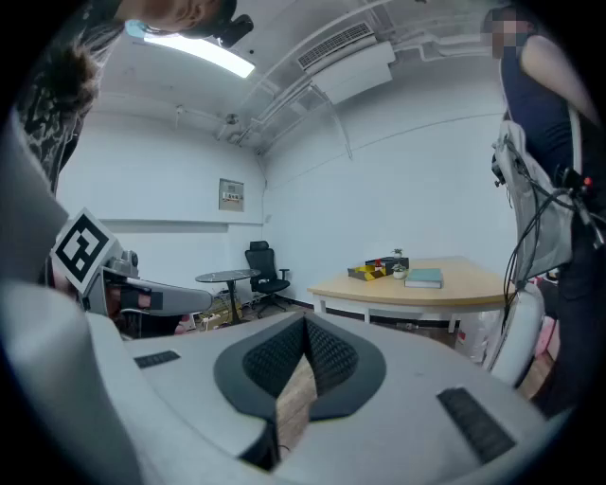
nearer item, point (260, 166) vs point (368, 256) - point (368, 256)
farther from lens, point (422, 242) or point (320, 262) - point (320, 262)
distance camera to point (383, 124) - 1.31 meters
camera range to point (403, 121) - 1.15 meters
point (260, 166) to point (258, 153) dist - 0.29 meters
